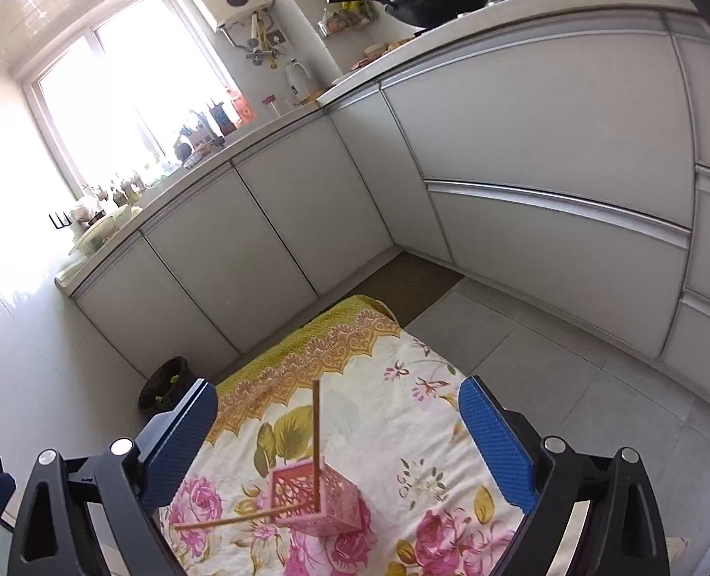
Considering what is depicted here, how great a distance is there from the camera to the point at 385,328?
582 millimetres

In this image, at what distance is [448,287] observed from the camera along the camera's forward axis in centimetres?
109.3

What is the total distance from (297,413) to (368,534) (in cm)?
26.3

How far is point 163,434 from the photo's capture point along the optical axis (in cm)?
6.9

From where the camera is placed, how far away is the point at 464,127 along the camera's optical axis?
587 millimetres

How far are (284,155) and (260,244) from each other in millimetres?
339

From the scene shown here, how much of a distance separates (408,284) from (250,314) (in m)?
0.63

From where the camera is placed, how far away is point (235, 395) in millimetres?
602

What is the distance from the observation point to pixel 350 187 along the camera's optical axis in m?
1.17

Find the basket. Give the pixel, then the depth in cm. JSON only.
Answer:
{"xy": [339, 504], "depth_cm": 28.3}

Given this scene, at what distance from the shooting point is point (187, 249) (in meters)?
0.97

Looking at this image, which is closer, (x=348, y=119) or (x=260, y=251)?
(x=348, y=119)

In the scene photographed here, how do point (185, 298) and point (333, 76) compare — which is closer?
point (185, 298)

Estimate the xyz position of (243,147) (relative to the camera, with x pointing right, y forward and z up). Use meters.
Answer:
(-0.379, 0.941, 0.491)

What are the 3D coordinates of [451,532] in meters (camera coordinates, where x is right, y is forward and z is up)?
(0.113, 0.251, -0.271)

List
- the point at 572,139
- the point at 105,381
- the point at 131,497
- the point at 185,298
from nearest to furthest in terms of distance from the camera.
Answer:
the point at 131,497 < the point at 572,139 < the point at 105,381 < the point at 185,298

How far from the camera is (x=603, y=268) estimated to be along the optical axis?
47.2 cm

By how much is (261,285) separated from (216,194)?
0.39 metres
